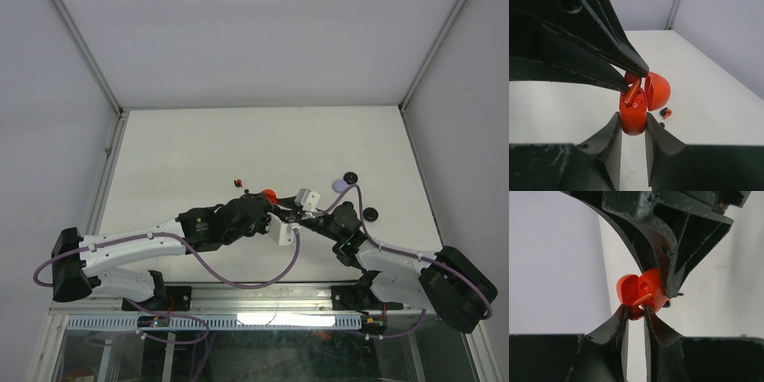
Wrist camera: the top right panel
The point at column 601, row 72 appears at a camera distance of 108 mm.
The red earbud seen at column 631, row 94 appears at a camera distance of 123 mm.
The open red case seen at column 633, row 117 appears at a camera distance of 113 mm.
The point at column 628, row 131 appears at a camera distance of 121 mm.
The point at column 542, row 134 appears at a camera distance of 301 mm.
The point at column 613, row 132 appears at a camera distance of 96 mm.
